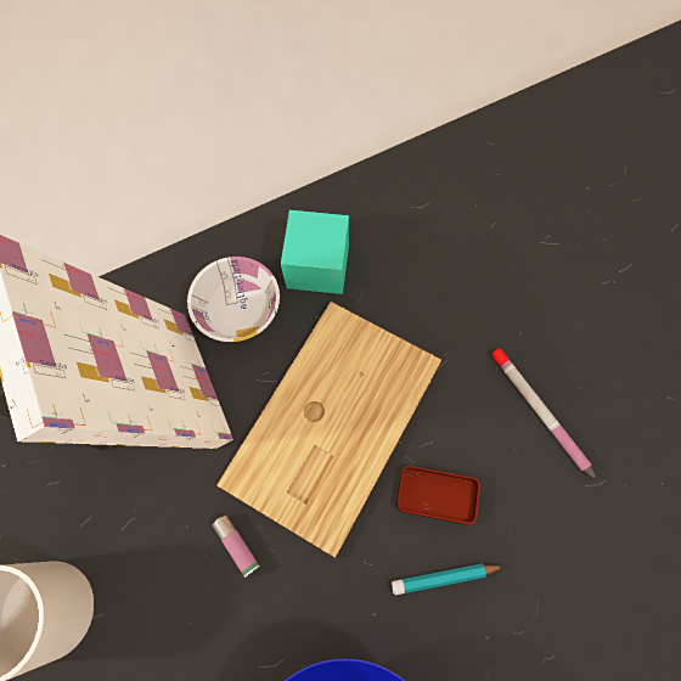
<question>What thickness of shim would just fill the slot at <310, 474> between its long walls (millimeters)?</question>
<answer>19</answer>
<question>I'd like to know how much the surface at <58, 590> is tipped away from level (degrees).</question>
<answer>90</answer>
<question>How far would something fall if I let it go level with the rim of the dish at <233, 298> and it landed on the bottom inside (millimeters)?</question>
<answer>23</answer>
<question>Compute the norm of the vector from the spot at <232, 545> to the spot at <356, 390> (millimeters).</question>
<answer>164</answer>
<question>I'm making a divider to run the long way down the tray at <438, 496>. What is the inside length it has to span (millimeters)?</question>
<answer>63</answer>
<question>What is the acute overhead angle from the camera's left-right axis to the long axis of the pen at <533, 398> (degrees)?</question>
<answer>57</answer>
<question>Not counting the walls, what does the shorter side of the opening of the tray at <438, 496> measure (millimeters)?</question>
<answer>35</answer>
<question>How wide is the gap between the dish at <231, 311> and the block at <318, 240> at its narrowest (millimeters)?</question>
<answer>8</answer>
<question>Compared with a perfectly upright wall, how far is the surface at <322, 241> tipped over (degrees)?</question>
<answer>90</answer>
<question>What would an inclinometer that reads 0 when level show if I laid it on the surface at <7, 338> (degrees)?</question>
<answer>17</answer>
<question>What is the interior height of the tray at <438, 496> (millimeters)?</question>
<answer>8</answer>
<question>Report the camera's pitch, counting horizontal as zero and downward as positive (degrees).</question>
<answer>71</answer>
